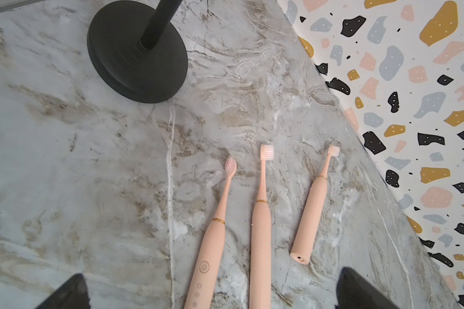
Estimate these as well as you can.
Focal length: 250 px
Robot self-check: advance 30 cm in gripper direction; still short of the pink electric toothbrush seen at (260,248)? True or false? False.
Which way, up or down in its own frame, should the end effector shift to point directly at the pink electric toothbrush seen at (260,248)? Down.
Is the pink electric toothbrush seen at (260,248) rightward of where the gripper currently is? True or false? True.
